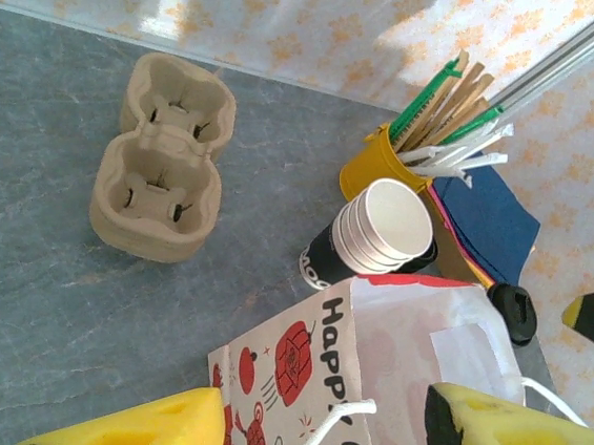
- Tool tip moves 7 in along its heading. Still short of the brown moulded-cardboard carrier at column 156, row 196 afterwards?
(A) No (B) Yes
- B
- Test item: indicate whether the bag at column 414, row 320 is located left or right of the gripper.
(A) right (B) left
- A
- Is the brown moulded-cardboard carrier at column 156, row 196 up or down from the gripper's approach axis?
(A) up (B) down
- B
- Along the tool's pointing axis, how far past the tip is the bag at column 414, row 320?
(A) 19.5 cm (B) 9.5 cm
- A
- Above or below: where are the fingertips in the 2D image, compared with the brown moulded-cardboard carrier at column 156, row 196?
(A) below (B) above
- A
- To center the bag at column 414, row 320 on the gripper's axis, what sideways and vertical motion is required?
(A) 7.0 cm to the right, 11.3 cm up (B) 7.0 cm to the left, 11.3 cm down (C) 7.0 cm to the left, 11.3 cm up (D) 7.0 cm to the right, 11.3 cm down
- D
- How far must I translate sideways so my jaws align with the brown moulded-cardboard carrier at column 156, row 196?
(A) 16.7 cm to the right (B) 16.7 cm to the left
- B
